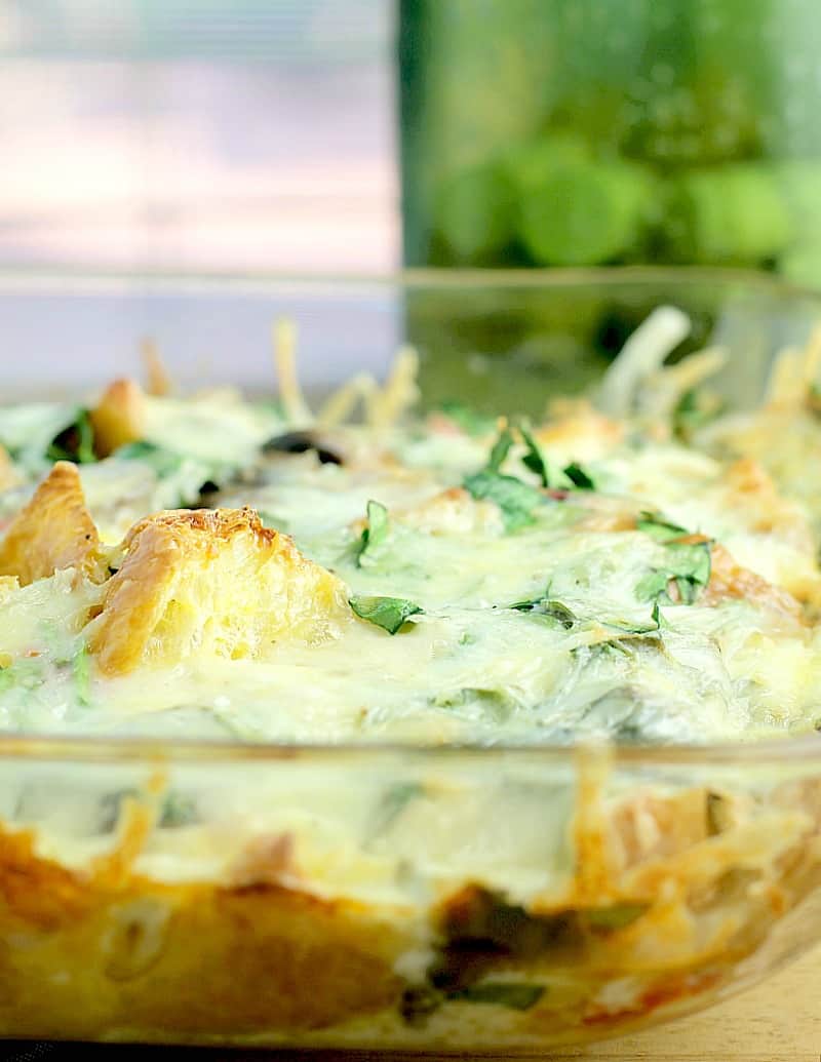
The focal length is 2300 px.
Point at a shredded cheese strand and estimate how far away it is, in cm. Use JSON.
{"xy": [641, 358], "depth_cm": 54.1}
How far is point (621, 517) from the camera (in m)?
0.405
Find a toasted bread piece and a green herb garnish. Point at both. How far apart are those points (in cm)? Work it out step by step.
Toasted bread piece: at (211, 592), depth ≈ 33.4 cm
Green herb garnish: at (500, 994), depth ≈ 30.0 cm
Offset in the image plane ≈ 6.6 cm
Depth offset = 33.4 − 30.0 = 3.4 cm
Distance = √(offset in the image plane² + depth offset²) = √(6.6² + 3.4²) = 7.4 cm
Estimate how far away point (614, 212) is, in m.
0.549
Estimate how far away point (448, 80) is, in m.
0.554
